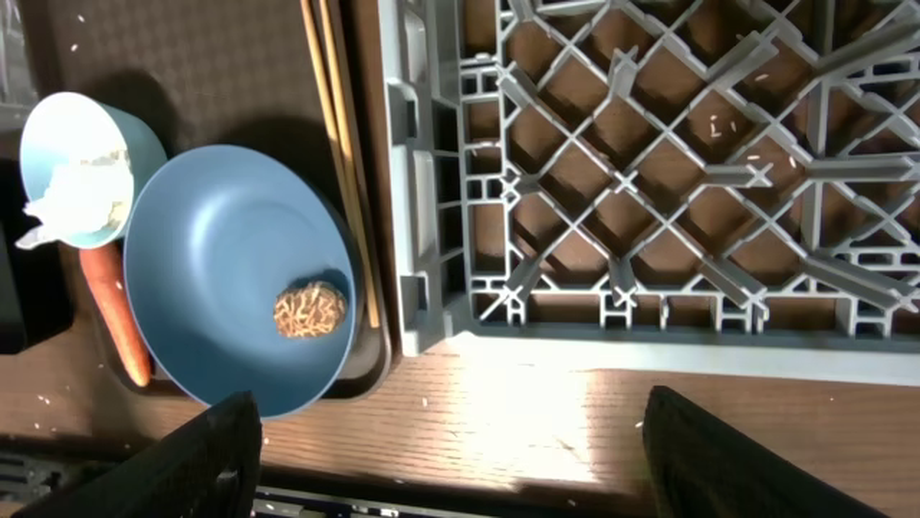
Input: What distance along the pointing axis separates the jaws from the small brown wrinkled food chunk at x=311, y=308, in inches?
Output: 8.9
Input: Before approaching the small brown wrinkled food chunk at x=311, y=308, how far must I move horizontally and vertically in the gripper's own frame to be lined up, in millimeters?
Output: 108 to the left, 107 down
